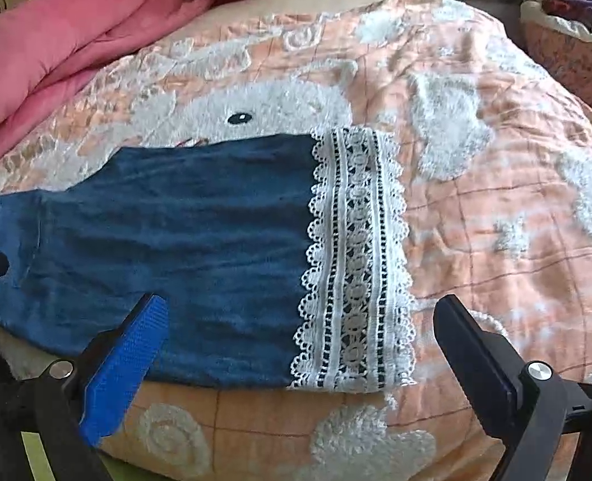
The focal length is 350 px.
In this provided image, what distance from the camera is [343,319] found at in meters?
0.195

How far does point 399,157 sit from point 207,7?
3.418ft

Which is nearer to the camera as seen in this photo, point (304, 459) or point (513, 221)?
point (304, 459)

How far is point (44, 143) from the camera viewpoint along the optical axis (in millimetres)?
468

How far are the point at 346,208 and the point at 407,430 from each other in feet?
0.496

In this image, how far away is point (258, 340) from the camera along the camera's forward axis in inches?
8.00

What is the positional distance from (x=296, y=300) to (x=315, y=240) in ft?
0.150

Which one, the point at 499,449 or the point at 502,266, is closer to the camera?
the point at 499,449

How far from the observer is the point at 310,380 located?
176 mm

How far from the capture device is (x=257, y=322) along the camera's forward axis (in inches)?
8.28

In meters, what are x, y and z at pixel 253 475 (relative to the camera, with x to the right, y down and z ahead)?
(-0.029, 0.162, 0.194)

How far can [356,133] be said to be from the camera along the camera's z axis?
0.266 m

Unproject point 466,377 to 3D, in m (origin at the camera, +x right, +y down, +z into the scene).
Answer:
(0.049, 0.041, 0.086)

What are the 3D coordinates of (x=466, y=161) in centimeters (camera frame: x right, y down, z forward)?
(14.4, -6.4, 26.0)

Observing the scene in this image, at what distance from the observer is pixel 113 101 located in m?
0.509

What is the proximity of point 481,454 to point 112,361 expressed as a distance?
20.4cm

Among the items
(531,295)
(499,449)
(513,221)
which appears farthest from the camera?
(513,221)

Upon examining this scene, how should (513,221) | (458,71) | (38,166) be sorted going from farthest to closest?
1. (38,166)
2. (458,71)
3. (513,221)

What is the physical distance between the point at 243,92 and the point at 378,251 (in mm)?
319

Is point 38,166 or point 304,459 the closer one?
point 304,459

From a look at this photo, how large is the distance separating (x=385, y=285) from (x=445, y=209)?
0.087 m

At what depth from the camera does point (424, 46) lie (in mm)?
414

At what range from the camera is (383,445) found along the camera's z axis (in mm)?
172
